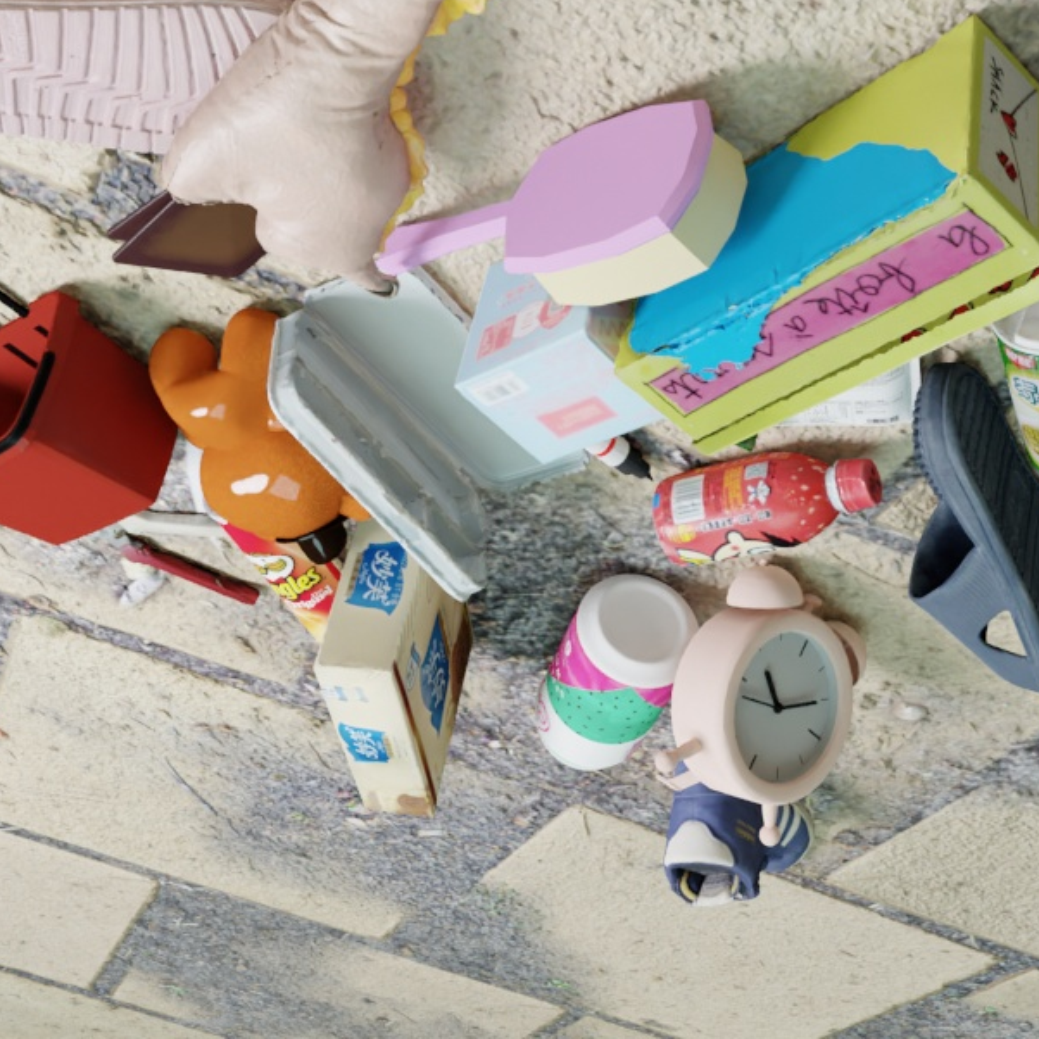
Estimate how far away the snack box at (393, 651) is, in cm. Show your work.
Opposite edges: (418, 562), (363, 804)
True size: about 17.3 cm
Apparent size = sqrt((418 - 363)^2 + (804 - 562)^2) = 248 px
Focal length: about 1580 px
Depth = focal length * true size / apparent size = 1580 * 17.3 / 248 = 110.2 cm
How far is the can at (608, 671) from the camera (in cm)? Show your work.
Opposite edges: (658, 580), (570, 768)
True size: about 15.0 cm
Apparent size = sqrt((658 - 570)^2 + (768 - 580)^2) = 208 px
Depth = focal length * true size / apparent size = 1580 * 15.0 / 208 = 113.9 cm
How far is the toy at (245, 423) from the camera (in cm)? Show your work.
Opposite edges: (230, 318), (338, 557)
True size: about 16.5 cm
Apparent size = sqrt((338 - 230)^2 + (557 - 318)^2) = 262 px
Depth = focal length * true size / apparent size = 1580 * 16.5 / 262 = 99.5 cm
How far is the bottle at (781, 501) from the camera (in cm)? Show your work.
Opposite edges: (653, 526), (880, 475)
True size: about 14.4 cm
Apparent size = sqrt((880 - 653)^2 + (526 - 475)^2) = 233 px
Depth = focal length * true size / apparent size = 1580 * 14.4 / 233 = 97.6 cm
